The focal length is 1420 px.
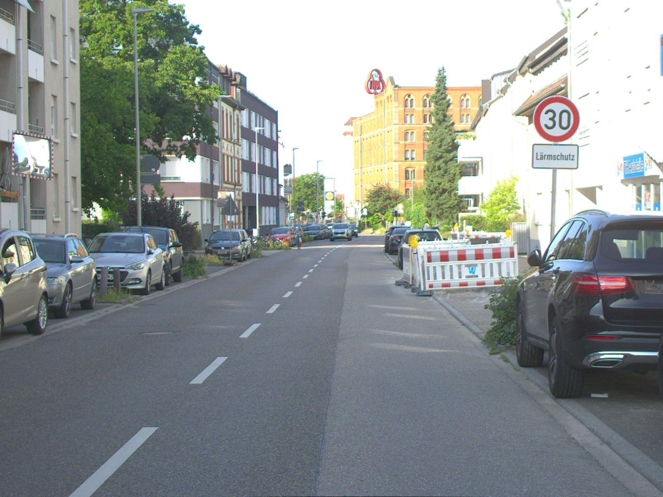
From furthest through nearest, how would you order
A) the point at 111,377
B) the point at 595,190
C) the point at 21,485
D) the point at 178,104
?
the point at 178,104 → the point at 595,190 → the point at 111,377 → the point at 21,485

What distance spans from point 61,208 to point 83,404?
1477 inches

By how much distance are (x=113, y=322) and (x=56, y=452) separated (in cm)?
1341

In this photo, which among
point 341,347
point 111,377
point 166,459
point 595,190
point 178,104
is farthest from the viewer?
point 178,104

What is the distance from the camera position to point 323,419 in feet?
36.2

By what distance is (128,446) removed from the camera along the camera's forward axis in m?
9.81

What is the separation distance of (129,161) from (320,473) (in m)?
58.6

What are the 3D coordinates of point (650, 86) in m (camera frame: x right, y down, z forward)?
(8.35, -4.22, 37.00)

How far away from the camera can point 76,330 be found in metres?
21.3

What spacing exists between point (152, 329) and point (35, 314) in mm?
1835

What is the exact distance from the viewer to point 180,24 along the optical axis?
7869 centimetres

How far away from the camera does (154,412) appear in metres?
11.5

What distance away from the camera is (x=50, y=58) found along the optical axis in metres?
47.9

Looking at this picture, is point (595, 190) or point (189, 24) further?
point (189, 24)

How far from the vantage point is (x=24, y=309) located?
1948cm

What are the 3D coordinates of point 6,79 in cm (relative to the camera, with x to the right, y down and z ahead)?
(-952, -493, 4180)

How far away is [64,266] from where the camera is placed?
24.8 metres

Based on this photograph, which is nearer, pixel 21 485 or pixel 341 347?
pixel 21 485

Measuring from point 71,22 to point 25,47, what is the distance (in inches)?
285

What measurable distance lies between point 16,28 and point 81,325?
22.8m

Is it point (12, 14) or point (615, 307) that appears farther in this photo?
point (12, 14)

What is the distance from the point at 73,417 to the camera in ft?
37.5

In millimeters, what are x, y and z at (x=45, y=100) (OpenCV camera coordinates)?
(-9794, -5064, 48805)
